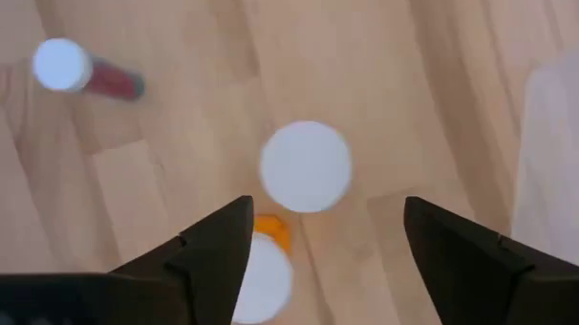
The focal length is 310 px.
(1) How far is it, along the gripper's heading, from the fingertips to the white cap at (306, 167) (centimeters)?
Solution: ~4.2 centimeters.
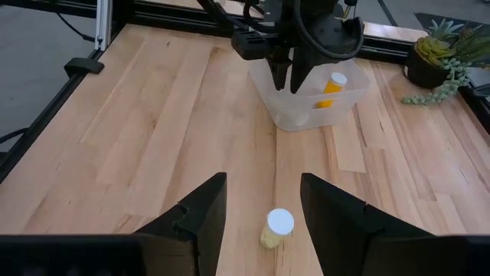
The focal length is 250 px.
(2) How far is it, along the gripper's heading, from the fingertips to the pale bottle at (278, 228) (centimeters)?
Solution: ~9.6 centimeters.
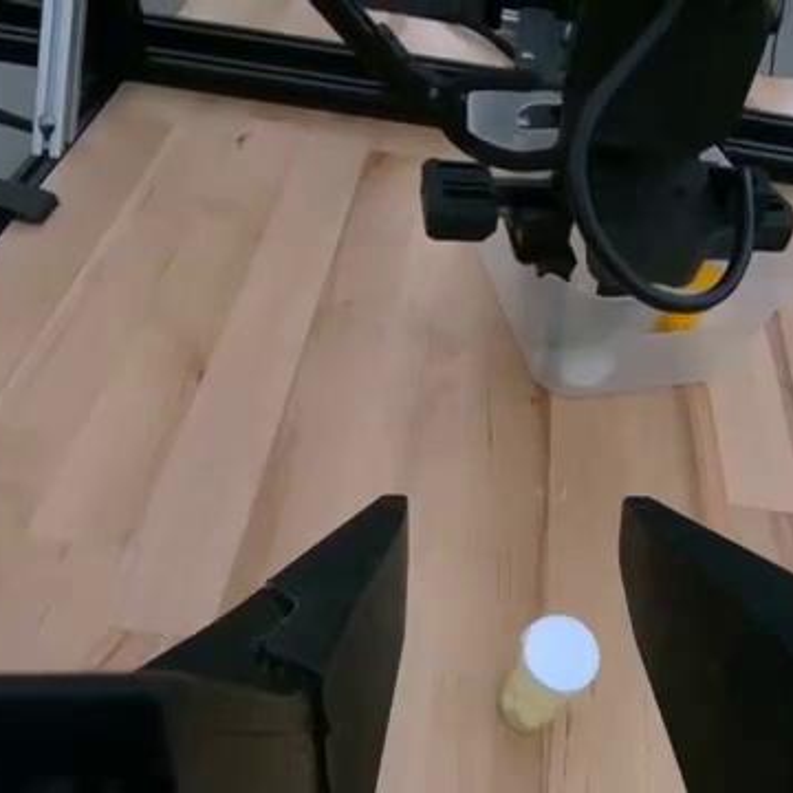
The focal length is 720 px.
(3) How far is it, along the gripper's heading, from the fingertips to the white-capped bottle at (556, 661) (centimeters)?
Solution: ~9.8 centimeters.
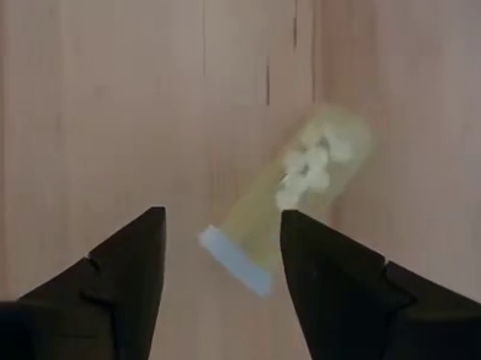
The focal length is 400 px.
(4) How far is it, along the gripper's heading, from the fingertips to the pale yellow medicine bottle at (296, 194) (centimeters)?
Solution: ~3.1 centimeters.
